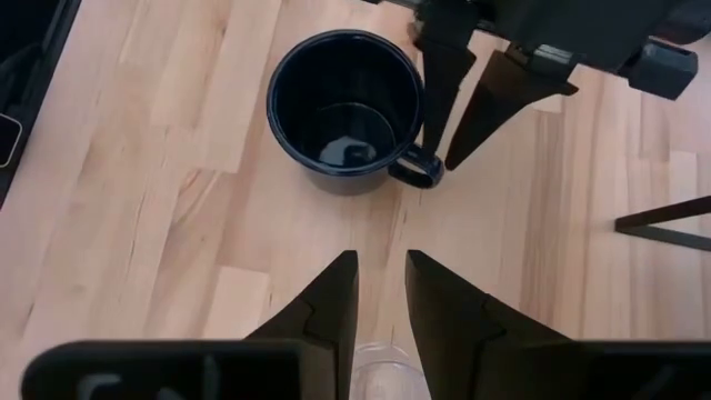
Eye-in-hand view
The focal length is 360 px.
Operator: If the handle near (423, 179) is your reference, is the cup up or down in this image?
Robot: Up
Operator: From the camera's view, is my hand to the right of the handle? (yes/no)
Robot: No
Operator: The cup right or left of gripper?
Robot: Left
